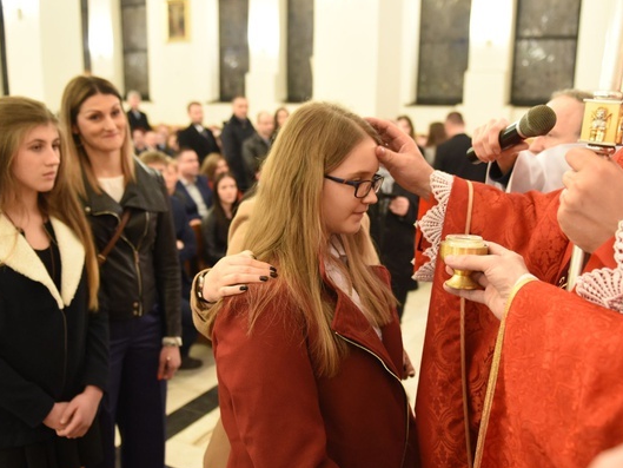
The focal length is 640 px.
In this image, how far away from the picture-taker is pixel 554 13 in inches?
431

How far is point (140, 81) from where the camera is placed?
1471 cm

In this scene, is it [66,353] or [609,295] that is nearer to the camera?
[609,295]

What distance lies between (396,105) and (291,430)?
840cm

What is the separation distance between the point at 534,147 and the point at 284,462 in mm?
2423

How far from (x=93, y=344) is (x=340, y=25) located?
7.53m

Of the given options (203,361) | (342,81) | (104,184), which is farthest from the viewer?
(342,81)

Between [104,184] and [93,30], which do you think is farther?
[93,30]

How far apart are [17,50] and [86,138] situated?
9.49 m

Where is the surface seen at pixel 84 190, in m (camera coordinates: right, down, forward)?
(-0.89, -0.17, 2.51)

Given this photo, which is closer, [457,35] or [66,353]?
[66,353]

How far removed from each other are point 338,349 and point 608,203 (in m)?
0.64

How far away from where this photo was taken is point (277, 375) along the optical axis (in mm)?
1326

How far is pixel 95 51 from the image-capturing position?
14697 mm

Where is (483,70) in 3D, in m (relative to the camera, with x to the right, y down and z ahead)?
(2.99, -2.84, 11.07)

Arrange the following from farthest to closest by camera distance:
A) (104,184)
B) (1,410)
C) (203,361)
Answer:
(203,361) → (104,184) → (1,410)

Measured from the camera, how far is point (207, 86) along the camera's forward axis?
540 inches

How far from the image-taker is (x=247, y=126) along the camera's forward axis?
9342mm

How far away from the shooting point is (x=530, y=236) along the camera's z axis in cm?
171

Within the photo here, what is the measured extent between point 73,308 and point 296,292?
1070 mm

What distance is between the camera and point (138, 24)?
47.7 ft

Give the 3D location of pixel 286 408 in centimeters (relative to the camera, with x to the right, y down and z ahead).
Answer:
(-5, 36, 131)

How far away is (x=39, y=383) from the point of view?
2078 mm
